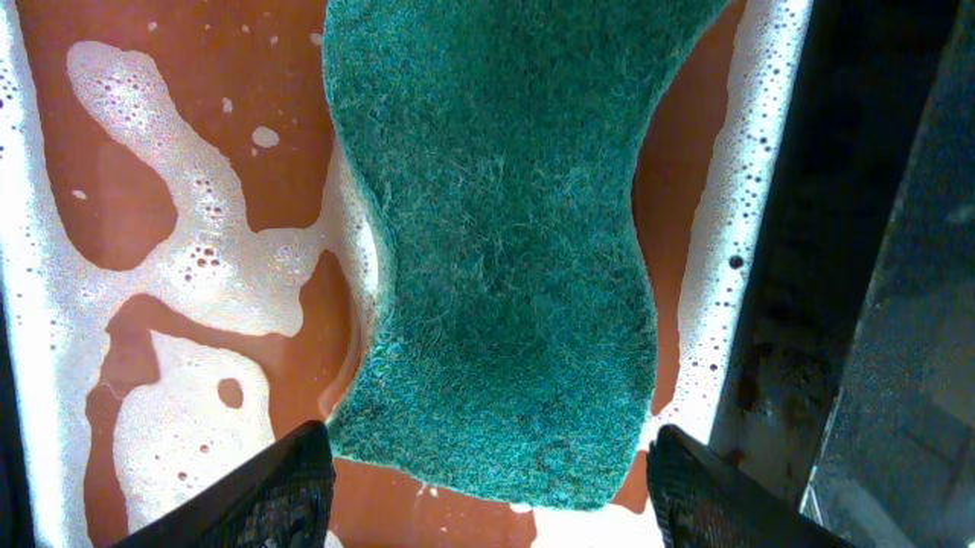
1. I want to point straight at the green sponge at (488, 245). In my camera view, up or down?
up
2. Distance of the green sponge at (488, 245) from the lens?
97 mm
